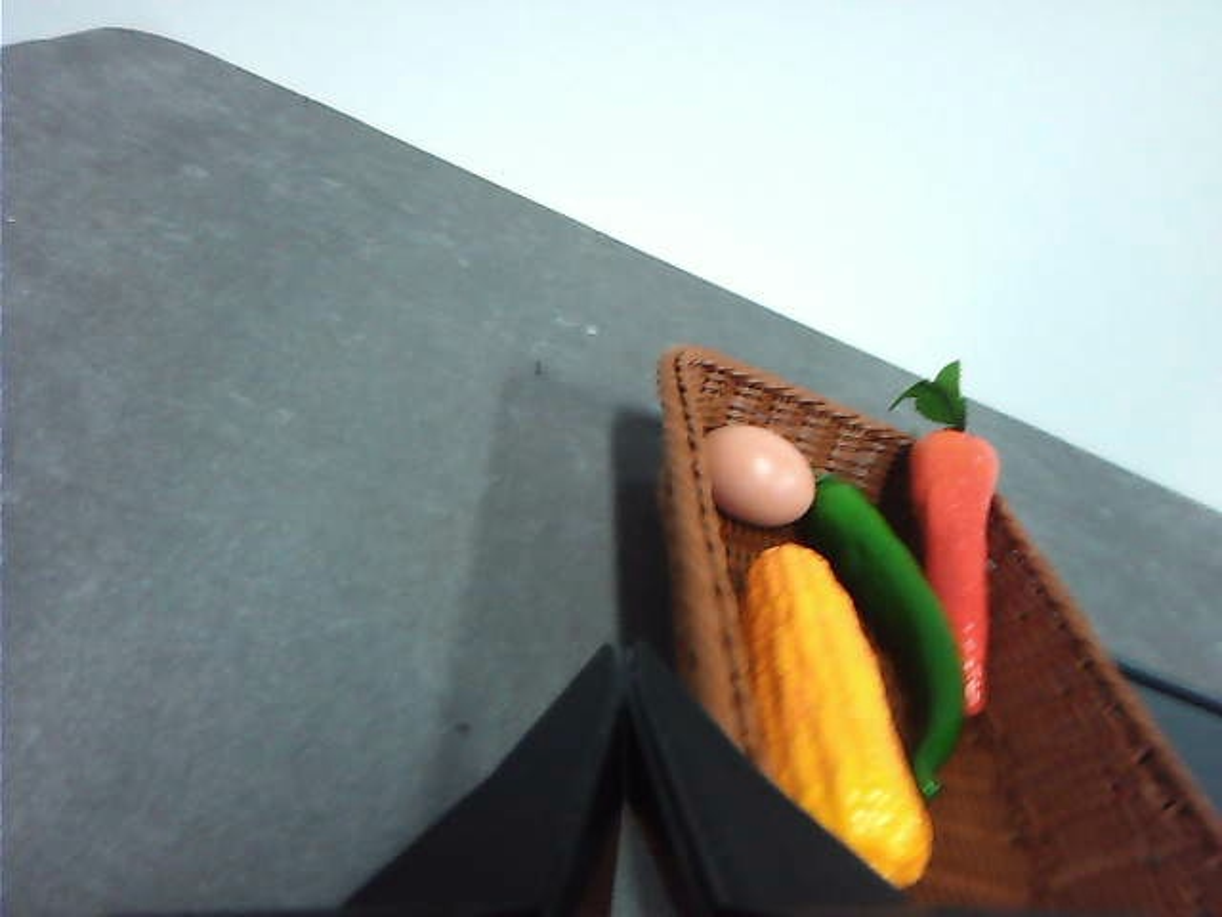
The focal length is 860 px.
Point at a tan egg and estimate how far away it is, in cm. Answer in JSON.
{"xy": [758, 474], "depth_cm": 40.0}
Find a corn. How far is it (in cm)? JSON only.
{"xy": [829, 707], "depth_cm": 26.4}
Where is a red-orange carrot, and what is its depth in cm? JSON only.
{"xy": [953, 543], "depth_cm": 40.4}
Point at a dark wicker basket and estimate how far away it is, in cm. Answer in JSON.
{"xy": [1091, 767], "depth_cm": 32.6}
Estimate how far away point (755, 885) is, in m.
0.069
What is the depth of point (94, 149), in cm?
45.6
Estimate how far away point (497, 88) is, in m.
0.671
